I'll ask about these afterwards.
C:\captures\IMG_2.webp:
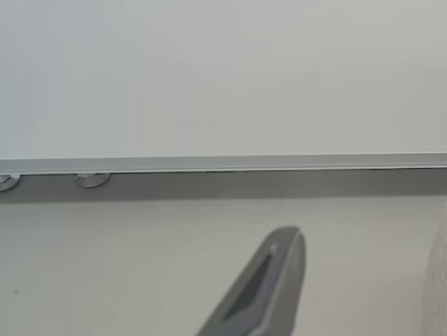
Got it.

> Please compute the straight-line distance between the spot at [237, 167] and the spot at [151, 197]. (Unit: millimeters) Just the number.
136
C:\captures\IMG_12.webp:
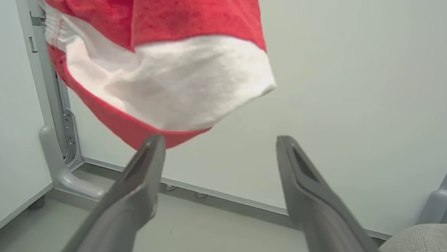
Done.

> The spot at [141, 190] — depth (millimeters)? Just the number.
85
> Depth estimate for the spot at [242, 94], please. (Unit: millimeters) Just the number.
114
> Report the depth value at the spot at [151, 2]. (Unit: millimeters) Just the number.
106
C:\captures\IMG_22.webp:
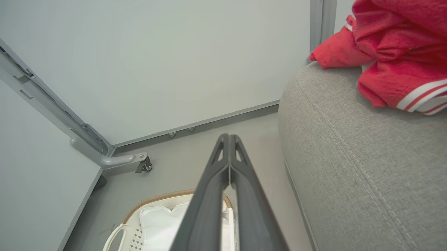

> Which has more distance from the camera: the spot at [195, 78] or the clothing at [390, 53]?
spot at [195, 78]
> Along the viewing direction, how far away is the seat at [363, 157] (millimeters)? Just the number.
191
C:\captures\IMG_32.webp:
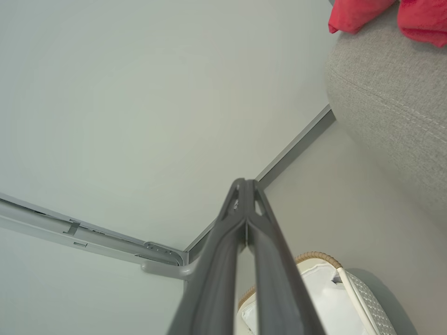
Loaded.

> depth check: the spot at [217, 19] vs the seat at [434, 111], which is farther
spot at [217, 19]
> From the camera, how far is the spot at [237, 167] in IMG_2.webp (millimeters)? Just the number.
634
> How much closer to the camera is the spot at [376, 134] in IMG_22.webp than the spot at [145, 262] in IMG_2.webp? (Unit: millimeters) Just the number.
446
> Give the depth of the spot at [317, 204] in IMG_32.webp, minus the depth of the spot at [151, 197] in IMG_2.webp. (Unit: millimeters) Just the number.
-95
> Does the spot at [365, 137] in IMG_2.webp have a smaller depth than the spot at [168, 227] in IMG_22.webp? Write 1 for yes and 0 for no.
0
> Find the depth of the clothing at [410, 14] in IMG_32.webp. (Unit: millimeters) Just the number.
165
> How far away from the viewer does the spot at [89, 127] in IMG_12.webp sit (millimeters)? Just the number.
821
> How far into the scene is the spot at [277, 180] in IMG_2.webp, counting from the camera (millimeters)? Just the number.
702
